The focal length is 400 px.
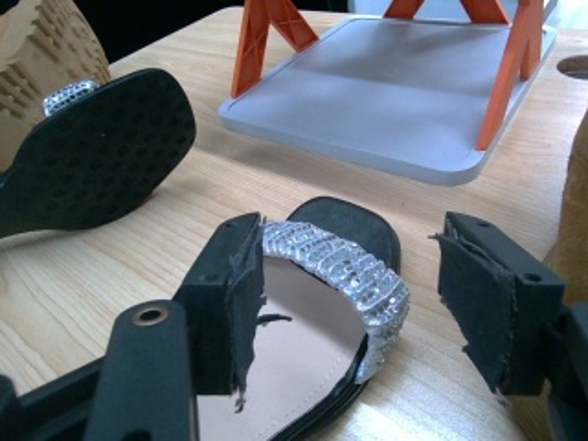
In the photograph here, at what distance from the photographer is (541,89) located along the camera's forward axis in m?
0.32

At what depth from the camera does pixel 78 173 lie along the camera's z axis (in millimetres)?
261

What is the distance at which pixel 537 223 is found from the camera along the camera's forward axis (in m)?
0.22

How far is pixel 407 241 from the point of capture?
0.23 meters

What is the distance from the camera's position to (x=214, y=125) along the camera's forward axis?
0.38 meters

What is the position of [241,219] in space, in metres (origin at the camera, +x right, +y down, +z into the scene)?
(-0.013, 0.000, 0.104)

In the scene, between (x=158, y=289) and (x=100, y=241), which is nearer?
(x=158, y=289)

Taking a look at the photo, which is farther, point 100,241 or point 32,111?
point 32,111

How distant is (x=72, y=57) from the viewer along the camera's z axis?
1.410 feet

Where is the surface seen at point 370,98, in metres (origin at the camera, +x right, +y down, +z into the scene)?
(0.067, -0.107, 0.346)

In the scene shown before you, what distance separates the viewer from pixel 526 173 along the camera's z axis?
25.4 cm

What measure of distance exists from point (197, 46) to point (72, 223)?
35.4cm

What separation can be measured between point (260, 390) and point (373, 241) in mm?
93

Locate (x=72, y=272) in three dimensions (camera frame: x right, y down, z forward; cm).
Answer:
(-14.6, 3.5, 27.3)

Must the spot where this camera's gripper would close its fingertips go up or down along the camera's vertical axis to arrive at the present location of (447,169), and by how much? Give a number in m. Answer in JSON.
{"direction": "up", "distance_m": 0.039}

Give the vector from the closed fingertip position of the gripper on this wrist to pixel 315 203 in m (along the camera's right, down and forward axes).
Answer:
(-0.003, -0.017, 0.131)

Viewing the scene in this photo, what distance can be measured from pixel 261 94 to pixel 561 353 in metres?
0.36

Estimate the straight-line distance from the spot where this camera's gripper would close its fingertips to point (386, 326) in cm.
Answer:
6.2

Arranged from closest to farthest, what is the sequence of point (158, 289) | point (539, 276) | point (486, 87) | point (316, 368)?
1. point (539, 276)
2. point (316, 368)
3. point (158, 289)
4. point (486, 87)

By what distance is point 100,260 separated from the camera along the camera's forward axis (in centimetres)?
27.7

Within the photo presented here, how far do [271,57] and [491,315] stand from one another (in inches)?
17.96

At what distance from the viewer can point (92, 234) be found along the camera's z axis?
29.8cm

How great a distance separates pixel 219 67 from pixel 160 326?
468mm

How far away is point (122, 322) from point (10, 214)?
0.825ft

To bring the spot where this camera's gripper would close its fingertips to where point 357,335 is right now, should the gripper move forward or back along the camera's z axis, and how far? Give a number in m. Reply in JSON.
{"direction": "forward", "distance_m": 0.067}

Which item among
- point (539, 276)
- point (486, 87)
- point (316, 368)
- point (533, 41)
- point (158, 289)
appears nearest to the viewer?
point (539, 276)

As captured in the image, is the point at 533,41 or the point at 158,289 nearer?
the point at 158,289
